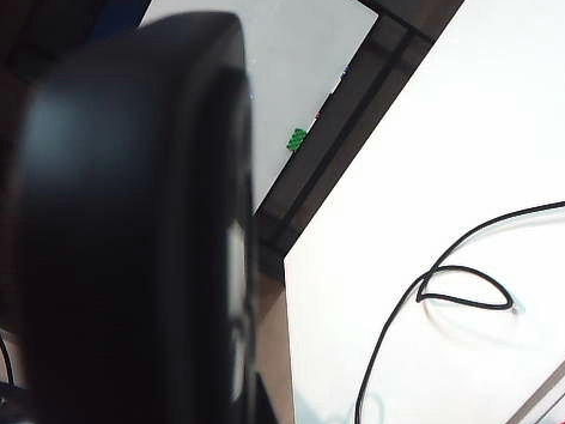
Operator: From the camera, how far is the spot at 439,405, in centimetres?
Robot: Its depth is about 37.1 centimetres.
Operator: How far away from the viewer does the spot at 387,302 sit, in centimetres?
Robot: That's 50.3 centimetres.
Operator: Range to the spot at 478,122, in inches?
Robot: About 20.4 inches from the camera.
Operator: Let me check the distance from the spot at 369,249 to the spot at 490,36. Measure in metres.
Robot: I get 0.266 metres.
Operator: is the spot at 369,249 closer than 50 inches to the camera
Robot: yes
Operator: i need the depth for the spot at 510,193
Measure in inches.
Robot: 16.4 inches or so.
